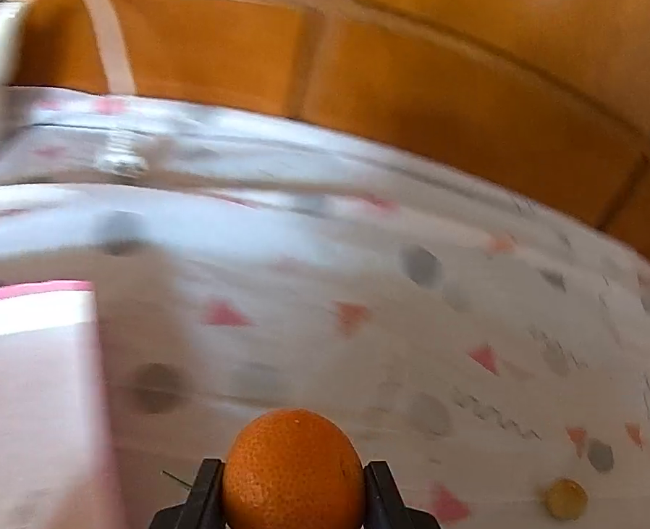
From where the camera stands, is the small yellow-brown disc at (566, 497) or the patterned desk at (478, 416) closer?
The small yellow-brown disc.
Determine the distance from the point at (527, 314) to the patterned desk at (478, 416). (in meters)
Around 0.125 m.
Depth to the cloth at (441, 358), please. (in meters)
Around 0.282 m.
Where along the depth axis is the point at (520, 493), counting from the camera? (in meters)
Around 0.220 m.
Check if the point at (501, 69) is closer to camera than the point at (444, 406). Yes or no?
No.
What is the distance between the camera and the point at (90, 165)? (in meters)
Around 0.329 m.
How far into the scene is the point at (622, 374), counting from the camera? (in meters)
Around 0.323 m.
